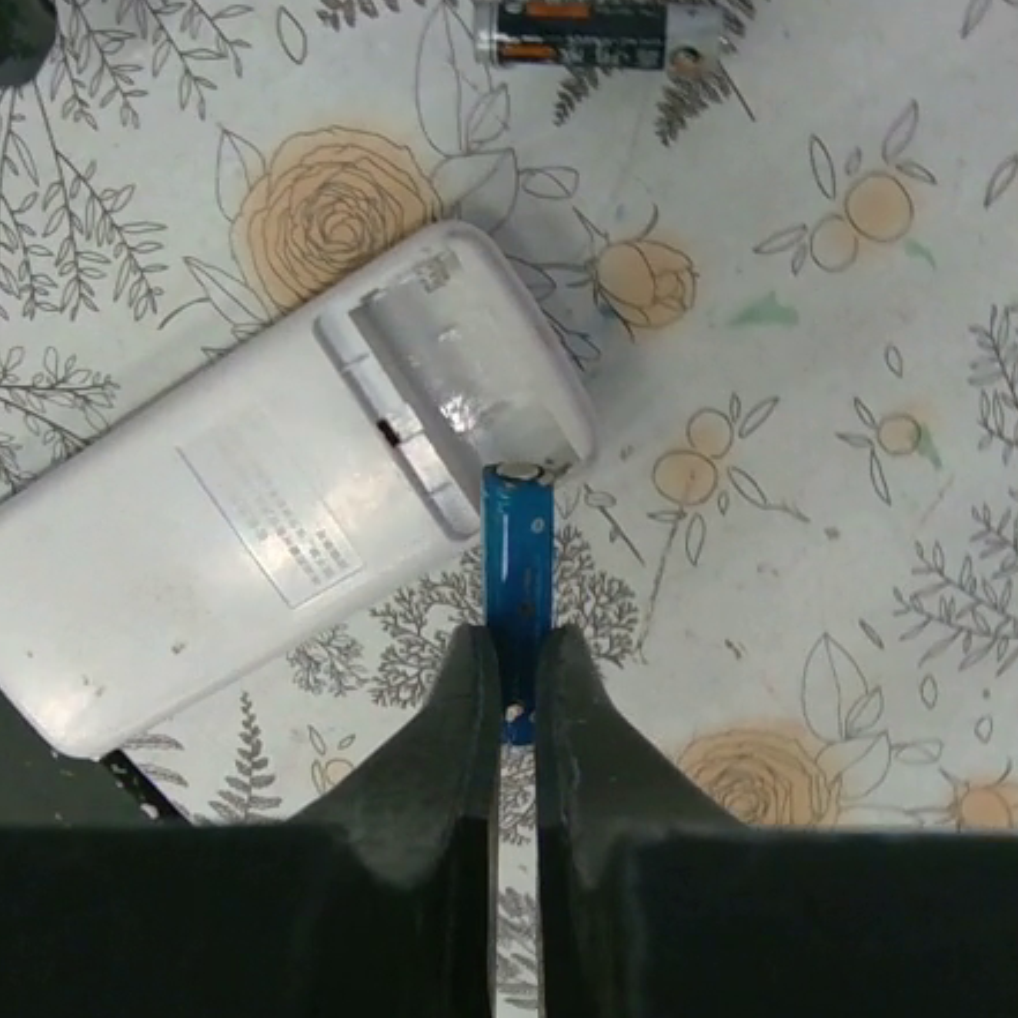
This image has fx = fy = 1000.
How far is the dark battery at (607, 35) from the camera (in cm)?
17.1
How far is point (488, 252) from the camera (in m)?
0.174
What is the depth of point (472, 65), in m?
0.177
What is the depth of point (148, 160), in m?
0.186
